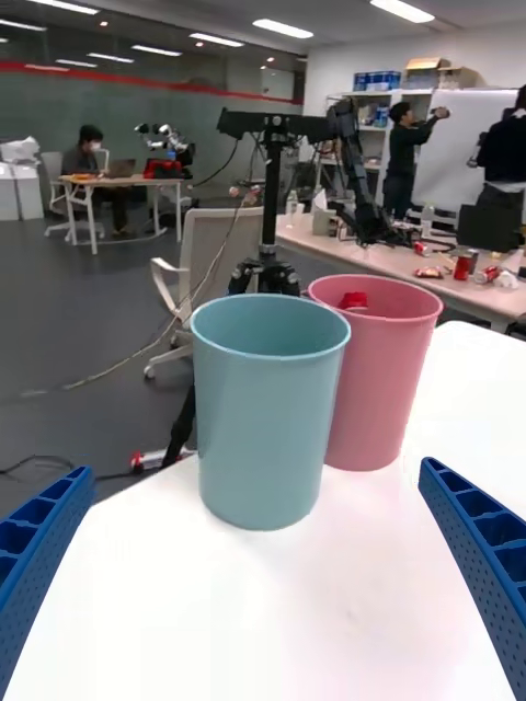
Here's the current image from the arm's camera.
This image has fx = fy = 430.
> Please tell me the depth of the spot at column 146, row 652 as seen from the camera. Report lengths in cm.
35.7
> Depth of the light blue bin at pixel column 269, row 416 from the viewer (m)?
0.402
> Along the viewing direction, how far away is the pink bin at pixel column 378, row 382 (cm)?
50.3
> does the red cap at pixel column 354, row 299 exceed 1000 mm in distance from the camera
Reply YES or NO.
NO
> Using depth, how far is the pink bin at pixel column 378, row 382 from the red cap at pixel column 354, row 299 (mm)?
141
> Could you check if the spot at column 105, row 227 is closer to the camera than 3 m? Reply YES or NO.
NO
